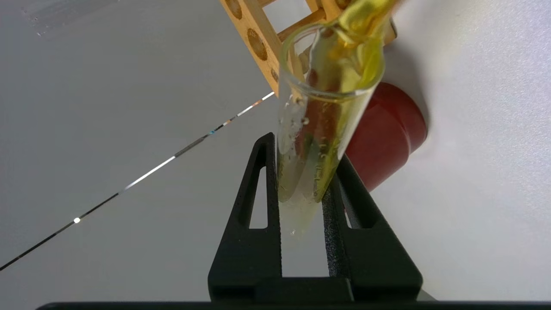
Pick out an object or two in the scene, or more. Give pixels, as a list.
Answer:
- tube [318, 129]

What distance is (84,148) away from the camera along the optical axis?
1.177 ft

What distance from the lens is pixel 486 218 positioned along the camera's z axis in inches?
8.92

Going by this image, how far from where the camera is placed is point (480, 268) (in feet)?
0.91

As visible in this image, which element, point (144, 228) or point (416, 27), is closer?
point (416, 27)

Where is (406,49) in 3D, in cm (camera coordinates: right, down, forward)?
(9.4, -7.3, 19.4)

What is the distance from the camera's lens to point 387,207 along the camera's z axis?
0.38 metres

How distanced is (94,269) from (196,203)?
16.4 cm

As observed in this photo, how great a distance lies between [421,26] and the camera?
173mm

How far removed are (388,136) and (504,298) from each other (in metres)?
0.22

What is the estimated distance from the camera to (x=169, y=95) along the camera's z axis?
374 millimetres

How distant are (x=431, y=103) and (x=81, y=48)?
0.39m

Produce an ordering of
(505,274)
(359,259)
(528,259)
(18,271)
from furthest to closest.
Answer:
(18,271) > (505,274) > (528,259) > (359,259)

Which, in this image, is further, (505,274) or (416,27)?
(505,274)

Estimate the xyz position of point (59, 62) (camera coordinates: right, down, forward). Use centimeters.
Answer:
(-26.3, -11.1, 33.8)

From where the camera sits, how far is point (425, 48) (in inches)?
7.11

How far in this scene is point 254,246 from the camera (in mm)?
77

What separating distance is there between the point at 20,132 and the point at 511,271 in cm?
54.4
